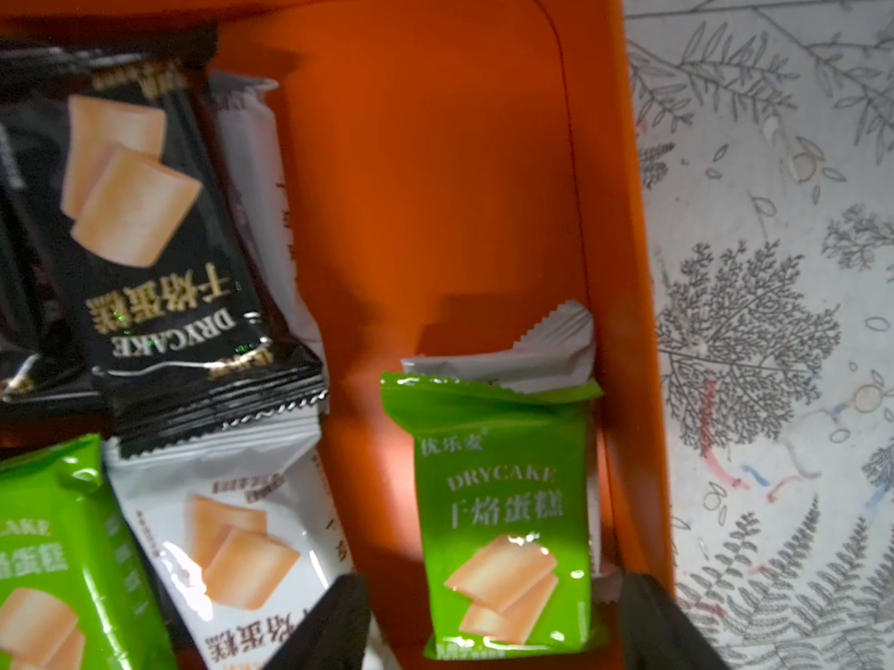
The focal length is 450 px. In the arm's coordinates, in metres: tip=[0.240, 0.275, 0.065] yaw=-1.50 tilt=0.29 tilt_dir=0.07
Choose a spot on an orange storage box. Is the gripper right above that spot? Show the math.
Orange storage box: pixel (443, 54)
Going straight down, the gripper lands at: (496, 537)
Error right in the picture: about -0.015 m
Error up in the picture: about 0.116 m
Picture right, in the arm's axes = (cos(yaw), sin(yaw)) = (cos(-1.50), sin(-1.50)) = (0.071, -0.997)
Picture up, in the arm's axes = (-sin(yaw), cos(yaw)) = (0.997, 0.071)
Move = error right * picture right + error up * picture up = -0.015 * (0.071, -0.997) + 0.116 * (0.997, 0.071) = (0.115, 0.023) m
New position = tip + move = (0.240, 0.275) + (0.115, 0.023) = (0.355, 0.298) m
Length of the move = sqrt(0.115^2 + 0.023^2) = 0.117 m
Lined up (within 0.02 m)? 0.117 >= 0.02, so no
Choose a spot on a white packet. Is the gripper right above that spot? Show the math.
White packet: pixel (242, 477)
Going straight down, the gripper lands at: (496, 537)
Error right in the picture: about -0.062 m
Error up in the picture: about 0.016 m
Picture right, in the arm's axes = (cos(yaw), sin(yaw)) = (cos(-1.50), sin(-1.50)) = (0.071, -0.997)
Picture up, in the arm's axes = (-sin(yaw), cos(yaw)) = (0.997, 0.071)
Move = error right * picture right + error up * picture up = -0.062 * (0.071, -0.997) + 0.016 * (0.997, 0.071) = (0.012, 0.063) m
New position = tip + move = (0.240, 0.275) + (0.012, 0.063) = (0.252, 0.338) m
Length of the move = sqrt(0.012^2 + 0.063^2) = 0.064 m
Lined up (within 0.02 m)? 0.064 >= 0.02, so no
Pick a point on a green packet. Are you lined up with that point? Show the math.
Green packet: pixel (497, 440)
Going straight down, the gripper lands at: (496, 537)
Error right in the picture: about 0.001 m
Error up in the picture: about 0.024 m
Picture right, in the arm's axes = (cos(yaw), sin(yaw)) = (cos(-1.50), sin(-1.50)) = (0.071, -0.997)
Picture up, in the arm's axes = (-sin(yaw), cos(yaw)) = (0.997, 0.071)
Move = error right * picture right + error up * picture up = 0.001 * (0.071, -0.997) + 0.024 * (0.997, 0.071) = (0.024, 0.001) m
New position = tip + move = (0.240, 0.275) + (0.024, 0.001) = (0.264, 0.276) m
Length of the move = sqrt(0.024^2 + 0.001^2) = 0.024 m
Lined up (within 0.02 m)? 0.024 >= 0.02, so no
